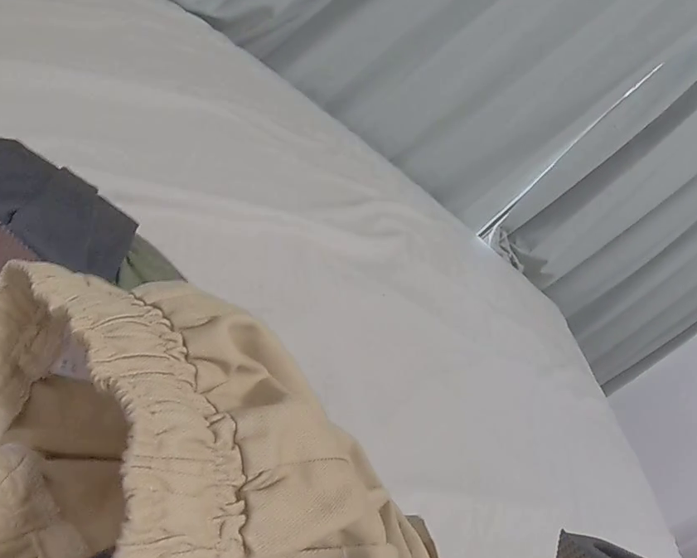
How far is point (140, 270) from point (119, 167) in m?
0.16

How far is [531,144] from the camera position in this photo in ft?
4.01

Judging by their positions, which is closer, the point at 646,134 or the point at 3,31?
the point at 3,31

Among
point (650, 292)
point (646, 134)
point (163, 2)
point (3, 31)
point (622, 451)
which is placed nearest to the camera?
point (3, 31)

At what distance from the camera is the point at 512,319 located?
0.98m

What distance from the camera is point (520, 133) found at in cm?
119.9

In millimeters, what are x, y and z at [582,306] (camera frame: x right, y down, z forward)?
(1000, 99, 1705)

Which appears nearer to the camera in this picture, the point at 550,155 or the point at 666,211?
the point at 550,155

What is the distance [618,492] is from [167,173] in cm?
98.5

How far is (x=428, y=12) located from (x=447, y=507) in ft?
3.53

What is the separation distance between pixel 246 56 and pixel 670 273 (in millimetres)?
1751

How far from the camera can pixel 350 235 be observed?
618 mm

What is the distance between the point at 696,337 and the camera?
1.78 metres

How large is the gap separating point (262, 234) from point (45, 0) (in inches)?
18.58

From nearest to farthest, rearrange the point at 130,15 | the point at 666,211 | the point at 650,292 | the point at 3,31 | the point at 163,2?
the point at 3,31 → the point at 130,15 → the point at 163,2 → the point at 666,211 → the point at 650,292

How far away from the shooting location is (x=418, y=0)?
3.145 feet

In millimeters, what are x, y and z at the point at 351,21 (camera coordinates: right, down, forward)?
(8, -634, 984)

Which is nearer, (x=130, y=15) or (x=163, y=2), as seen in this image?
(x=130, y=15)

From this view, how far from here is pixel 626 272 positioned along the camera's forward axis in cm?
158.2

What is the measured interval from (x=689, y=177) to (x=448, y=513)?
1.57m

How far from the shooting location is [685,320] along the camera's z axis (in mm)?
1738

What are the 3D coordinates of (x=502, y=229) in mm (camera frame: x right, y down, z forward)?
(524, -176, 1428)

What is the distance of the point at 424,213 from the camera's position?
41.80 inches
